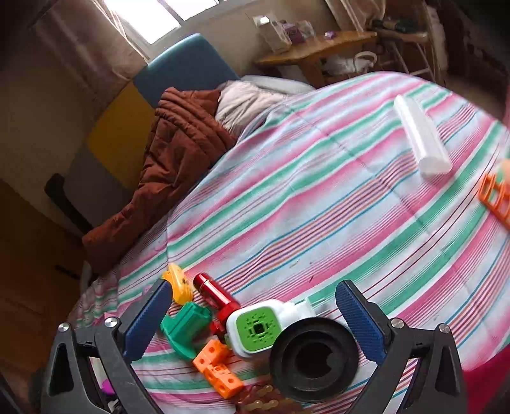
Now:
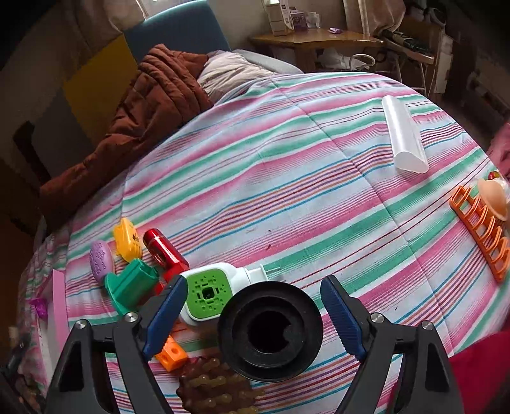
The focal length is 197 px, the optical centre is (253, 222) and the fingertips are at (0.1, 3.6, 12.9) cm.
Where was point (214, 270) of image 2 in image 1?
[263, 308]
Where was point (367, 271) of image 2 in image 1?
[404, 288]
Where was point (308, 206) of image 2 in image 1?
[344, 232]
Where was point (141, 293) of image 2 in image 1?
[196, 332]
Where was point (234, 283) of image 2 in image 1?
[282, 318]
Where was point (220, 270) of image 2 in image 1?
[268, 307]
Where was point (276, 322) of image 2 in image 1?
[320, 352]
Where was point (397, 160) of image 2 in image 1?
[420, 166]
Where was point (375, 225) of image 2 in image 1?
[409, 240]
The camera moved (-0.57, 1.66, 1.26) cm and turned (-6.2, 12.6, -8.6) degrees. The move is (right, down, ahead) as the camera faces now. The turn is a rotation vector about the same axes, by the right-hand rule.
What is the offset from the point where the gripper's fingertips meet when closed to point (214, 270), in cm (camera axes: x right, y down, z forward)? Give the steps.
Match in image 1: (263, 308)
Lens distortion: too large to triangulate
Depth by eye ≈ 14.4 cm
Right of the camera ≈ -3.0 cm
Down from the camera ≈ 3.7 cm
From the fingertips = (right, down, depth) − fingertips = (-3.0, 3.7, 14.4) − (0.1, 3.6, 12.9) = (-3.1, 0.1, 1.5) cm
Between the fingers? maybe
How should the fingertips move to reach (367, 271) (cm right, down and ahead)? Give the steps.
Match in image 1: (404, 288)
Lens distortion: too large to triangulate
Depth by eye ≈ 14.9 cm
Right of the camera ≈ 10.0 cm
Down from the camera ≈ 4.4 cm
From the fingertips = (right, down, depth) − fingertips = (10.0, 4.4, 14.9) − (0.1, 3.6, 12.9) = (9.9, 0.8, 2.0) cm
Between the fingers? no
